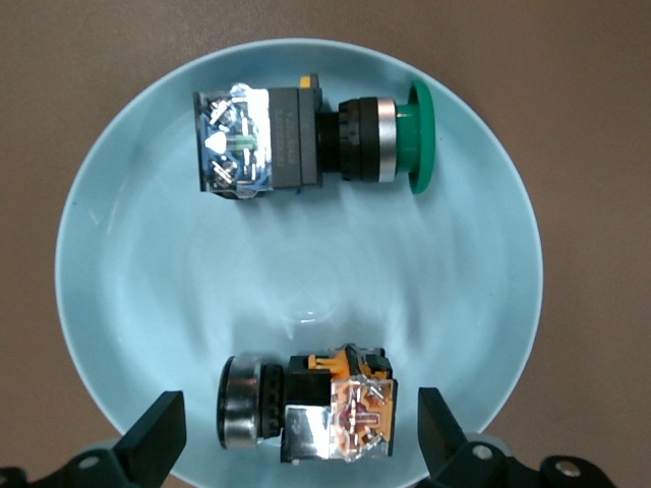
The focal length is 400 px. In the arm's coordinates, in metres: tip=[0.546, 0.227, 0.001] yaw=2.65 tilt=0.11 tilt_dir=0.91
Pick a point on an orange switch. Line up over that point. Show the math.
Orange switch: pixel (310, 409)
Going straight down, the gripper lands at: (304, 397)
Offset right in the picture ≈ 0.004 m
Offset up in the picture ≈ 0.005 m, after correcting for the viewing angle (in raw pixels, the point is below the landing spot)
Picture right, in the arm's axes = (cos(yaw), sin(yaw)) = (cos(2.65), sin(2.65)) = (-0.882, 0.472)
Picture up, in the arm's axes = (-sin(yaw), cos(yaw)) = (-0.472, -0.882)
Move = offset right · picture right + offset up · picture up = 0.004 · (-0.882, 0.472) + 0.005 · (-0.472, -0.882) = (-0.006, -0.003) m
Goal = tip + move = (0.546, 0.227) + (-0.006, -0.003) = (0.540, 0.224) m
Distance to move = √((-0.006)² + (-0.003)²) = 0.007 m
Lined up already (within 0.02 m)? 0.007 < 0.02, so yes
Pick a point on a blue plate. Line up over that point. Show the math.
Blue plate: pixel (122, 264)
Going straight down, the gripper lands at: (304, 397)
Offset right in the picture ≈ -0.075 m
Offset up in the picture ≈ 0.056 m
Picture right, in the arm's axes = (cos(yaw), sin(yaw)) = (cos(2.65), sin(2.65)) = (-0.882, 0.472)
Picture up, in the arm's axes = (-sin(yaw), cos(yaw)) = (-0.472, -0.882)
Move = offset right · picture right + offset up · picture up = -0.075 · (-0.882, 0.472) + 0.056 · (-0.472, -0.882) = (0.040, -0.085) m
Goal = tip + move = (0.546, 0.227) + (0.040, -0.085) = (0.586, 0.142) m
Distance to move = √(0.040² + (-0.085)²) = 0.094 m
Lined up already (within 0.02 m)? 0.094 ≥ 0.02, so no
